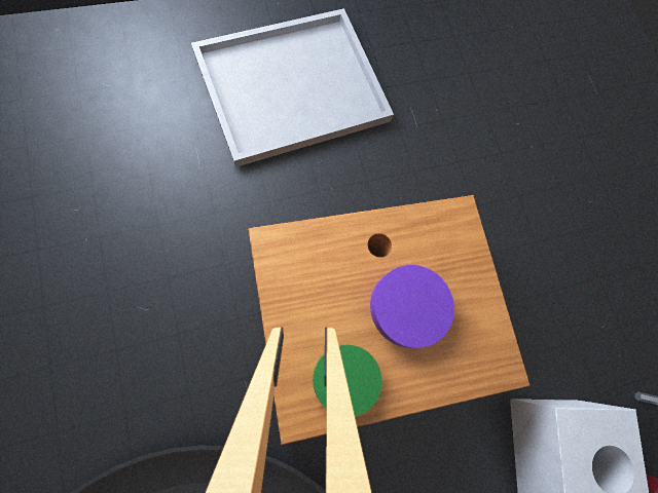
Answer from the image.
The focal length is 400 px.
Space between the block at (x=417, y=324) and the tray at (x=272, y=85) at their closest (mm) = 67 millimeters
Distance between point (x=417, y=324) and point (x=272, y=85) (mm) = 221 millimeters
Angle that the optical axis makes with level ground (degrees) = 74°
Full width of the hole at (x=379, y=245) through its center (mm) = 15 millimeters
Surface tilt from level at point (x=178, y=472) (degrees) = 22°
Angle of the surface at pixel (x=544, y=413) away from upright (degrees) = 0°
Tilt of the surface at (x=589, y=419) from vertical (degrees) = 90°
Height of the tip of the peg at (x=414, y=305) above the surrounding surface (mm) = 10 millimeters
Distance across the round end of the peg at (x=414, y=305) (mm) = 47 millimeters
